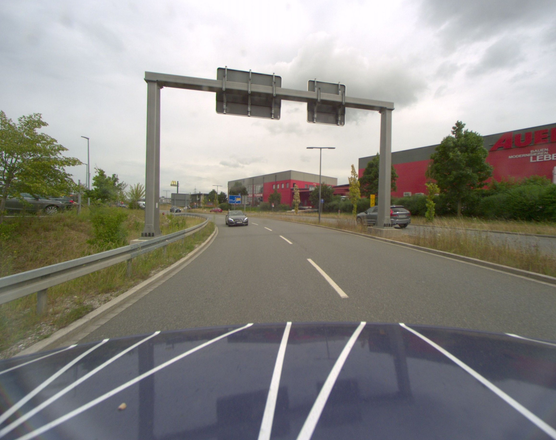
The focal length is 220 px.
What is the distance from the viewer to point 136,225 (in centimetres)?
2526

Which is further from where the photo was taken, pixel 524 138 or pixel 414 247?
pixel 524 138

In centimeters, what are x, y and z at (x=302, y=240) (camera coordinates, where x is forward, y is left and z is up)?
(1100, -127, -104)

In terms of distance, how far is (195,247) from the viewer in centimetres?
987

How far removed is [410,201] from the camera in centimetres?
2665

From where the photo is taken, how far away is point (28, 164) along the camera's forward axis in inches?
357

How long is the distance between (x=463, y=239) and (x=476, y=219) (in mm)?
18777

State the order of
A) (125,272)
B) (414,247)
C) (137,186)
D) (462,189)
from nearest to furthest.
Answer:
(125,272) < (414,247) < (462,189) < (137,186)

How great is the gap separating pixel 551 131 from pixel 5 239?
157ft

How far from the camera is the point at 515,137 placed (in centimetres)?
2692

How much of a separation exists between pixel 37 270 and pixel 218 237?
24.4ft

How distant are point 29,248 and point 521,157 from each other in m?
46.3

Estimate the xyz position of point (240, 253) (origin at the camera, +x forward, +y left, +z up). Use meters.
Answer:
(8.58, 1.41, -1.29)

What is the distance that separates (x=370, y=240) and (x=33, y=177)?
14.7 m

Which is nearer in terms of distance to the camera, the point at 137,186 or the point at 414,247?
the point at 414,247

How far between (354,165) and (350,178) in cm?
162

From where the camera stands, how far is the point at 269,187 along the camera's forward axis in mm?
71640

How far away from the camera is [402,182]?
127 ft

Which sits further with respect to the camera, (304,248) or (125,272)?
(304,248)

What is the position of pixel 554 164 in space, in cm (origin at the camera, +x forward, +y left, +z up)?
(2451, -3370, 675)

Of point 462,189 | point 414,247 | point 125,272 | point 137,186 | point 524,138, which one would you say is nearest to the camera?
point 125,272

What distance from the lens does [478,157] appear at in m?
18.9

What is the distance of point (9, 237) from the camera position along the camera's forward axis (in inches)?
369
